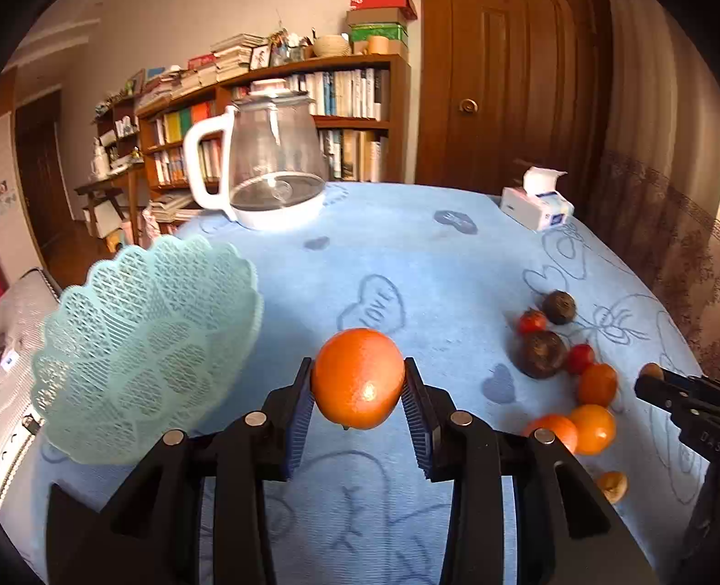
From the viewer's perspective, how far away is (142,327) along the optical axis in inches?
8.03

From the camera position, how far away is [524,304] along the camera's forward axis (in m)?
0.258

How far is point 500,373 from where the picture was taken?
7.74 inches

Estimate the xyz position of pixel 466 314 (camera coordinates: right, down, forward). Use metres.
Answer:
(0.098, 0.020, 0.247)

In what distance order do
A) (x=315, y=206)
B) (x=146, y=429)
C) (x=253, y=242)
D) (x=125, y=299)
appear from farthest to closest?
(x=315, y=206), (x=253, y=242), (x=125, y=299), (x=146, y=429)

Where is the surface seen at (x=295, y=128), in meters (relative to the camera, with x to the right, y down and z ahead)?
(-0.083, -0.213, 0.315)

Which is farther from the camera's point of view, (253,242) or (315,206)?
(315,206)

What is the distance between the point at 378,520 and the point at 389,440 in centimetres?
5.3

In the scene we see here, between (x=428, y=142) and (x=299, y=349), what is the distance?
1134 millimetres

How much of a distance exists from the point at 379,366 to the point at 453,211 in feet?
1.276

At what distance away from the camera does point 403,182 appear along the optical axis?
3.854ft

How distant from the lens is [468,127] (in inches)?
37.58

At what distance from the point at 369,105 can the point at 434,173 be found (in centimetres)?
41.4

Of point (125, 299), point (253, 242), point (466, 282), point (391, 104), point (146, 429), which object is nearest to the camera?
point (146, 429)

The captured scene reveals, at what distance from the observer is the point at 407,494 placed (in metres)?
0.129

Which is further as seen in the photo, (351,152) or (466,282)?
(351,152)

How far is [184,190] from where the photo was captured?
1.526 meters

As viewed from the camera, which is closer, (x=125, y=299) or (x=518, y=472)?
(x=518, y=472)

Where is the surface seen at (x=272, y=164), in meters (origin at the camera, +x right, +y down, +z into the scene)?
(-0.111, -0.163, 0.322)

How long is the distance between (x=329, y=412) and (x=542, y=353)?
0.585ft

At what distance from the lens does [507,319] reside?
0.243 m

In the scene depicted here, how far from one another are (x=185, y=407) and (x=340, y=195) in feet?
1.301

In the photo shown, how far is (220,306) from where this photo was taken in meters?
0.217
